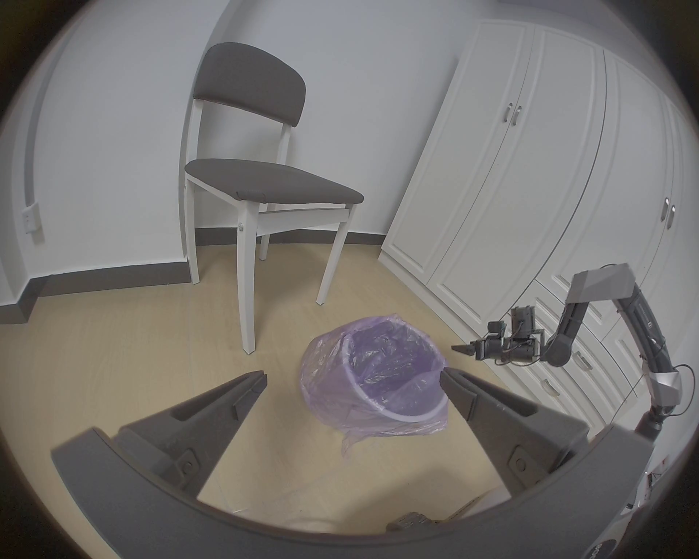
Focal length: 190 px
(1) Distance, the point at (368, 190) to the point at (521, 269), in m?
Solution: 0.937 metres
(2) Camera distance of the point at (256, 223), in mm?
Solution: 288 millimetres
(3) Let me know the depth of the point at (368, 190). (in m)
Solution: 1.121 metres
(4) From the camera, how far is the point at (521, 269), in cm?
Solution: 60.1 centimetres
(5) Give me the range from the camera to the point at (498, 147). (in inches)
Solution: 22.6 inches
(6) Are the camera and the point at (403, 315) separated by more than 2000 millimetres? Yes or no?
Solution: no
